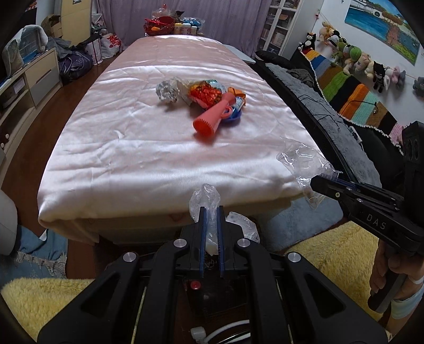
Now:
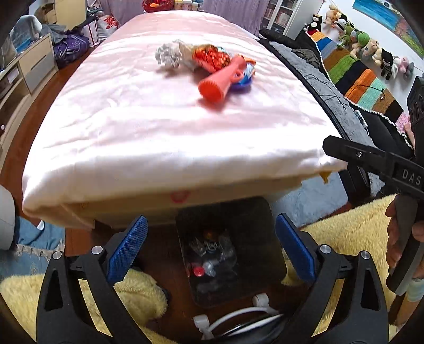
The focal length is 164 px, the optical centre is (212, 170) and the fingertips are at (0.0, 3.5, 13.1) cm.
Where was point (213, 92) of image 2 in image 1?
[205, 129]
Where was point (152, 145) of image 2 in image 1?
[155, 175]
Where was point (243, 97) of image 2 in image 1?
[233, 129]
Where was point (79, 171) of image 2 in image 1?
[95, 193]
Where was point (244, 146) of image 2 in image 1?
[230, 176]
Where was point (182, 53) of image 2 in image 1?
[179, 89]
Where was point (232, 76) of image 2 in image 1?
[222, 113]
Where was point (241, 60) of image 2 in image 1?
[230, 96]
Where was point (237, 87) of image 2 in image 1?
[227, 121]
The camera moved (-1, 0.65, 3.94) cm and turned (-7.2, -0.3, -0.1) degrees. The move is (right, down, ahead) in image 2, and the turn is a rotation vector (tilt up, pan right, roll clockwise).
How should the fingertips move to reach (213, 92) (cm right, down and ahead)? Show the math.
Same point in image 1: (205, 129)
Lens distortion: too large to triangulate
Estimated depth ≈ 18.4 cm
Right of the camera ≈ 0.2 cm
Down from the camera ≈ -9.6 cm
Offset = (right, down, depth) - fingertips = (0.2, -9.6, 18.4) - (0.0, 3.5, 13.1) = (0.2, -13.1, 5.3) cm
Between the fingers? no
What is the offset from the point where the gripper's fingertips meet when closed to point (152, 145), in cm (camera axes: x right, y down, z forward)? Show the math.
Same point in image 1: (155, 175)
Lens distortion: small
Without the rotation = (155, 175) rotated by (7.2, 0.3, 0.1) degrees = (156, 154)
Disparity in y = 154 - 145 = 9 px, too small to triangulate
Estimated depth ≈ 15.3 cm
Right of the camera ≈ -5.9 cm
Down from the camera ≈ -2.5 cm
Offset = (right, down, depth) - fingertips = (-5.9, -2.5, 15.3) - (0.0, 3.5, 13.1) = (-5.9, -6.0, 2.2) cm
Between the fingers? no
